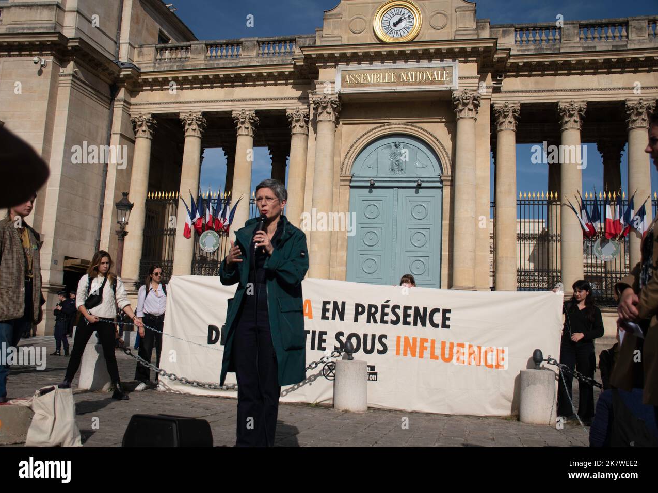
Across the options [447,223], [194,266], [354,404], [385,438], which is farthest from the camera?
[194,266]

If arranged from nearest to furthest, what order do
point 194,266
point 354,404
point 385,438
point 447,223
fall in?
1. point 385,438
2. point 354,404
3. point 447,223
4. point 194,266

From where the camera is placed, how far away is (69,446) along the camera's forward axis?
4907 millimetres

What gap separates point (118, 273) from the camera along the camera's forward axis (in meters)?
18.7

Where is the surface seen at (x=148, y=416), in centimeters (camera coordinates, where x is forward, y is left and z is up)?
(366, 120, -114)

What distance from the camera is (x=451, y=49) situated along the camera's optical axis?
19.0 metres

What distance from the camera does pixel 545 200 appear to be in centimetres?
2062

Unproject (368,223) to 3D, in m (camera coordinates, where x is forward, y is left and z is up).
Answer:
(20.56, -1.49, 0.86)

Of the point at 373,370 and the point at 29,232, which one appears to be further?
the point at 373,370

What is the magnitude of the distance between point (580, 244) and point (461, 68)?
753cm

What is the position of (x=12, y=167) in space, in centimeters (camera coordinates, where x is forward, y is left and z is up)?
(181, 104, 26)

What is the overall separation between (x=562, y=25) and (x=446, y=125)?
5748mm

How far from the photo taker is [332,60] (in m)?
20.2

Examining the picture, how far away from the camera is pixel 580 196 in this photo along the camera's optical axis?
64.2 feet

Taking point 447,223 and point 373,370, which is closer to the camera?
point 373,370

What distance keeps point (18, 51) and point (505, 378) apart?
68.5 feet

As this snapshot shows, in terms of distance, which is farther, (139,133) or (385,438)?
(139,133)

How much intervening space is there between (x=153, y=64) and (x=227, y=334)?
72.8 feet

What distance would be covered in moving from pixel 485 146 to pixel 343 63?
6009 mm

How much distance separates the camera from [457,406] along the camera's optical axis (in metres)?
8.51

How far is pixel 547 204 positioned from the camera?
2068cm

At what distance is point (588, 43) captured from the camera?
20.2 metres

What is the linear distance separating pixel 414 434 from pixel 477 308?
9.43ft
